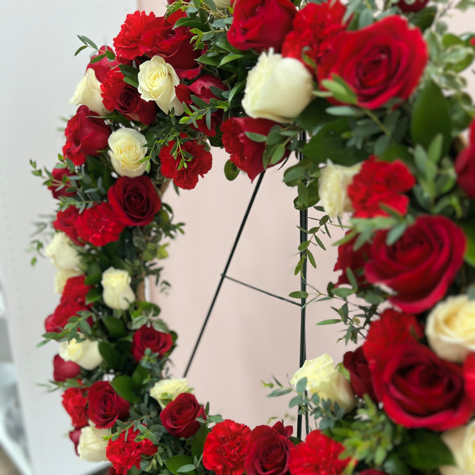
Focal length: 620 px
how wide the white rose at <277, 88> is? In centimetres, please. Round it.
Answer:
around 5 cm
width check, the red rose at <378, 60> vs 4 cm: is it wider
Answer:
yes
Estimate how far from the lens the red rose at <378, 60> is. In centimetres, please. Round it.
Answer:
around 41 cm
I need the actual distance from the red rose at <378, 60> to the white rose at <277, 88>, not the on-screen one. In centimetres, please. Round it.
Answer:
around 7 cm
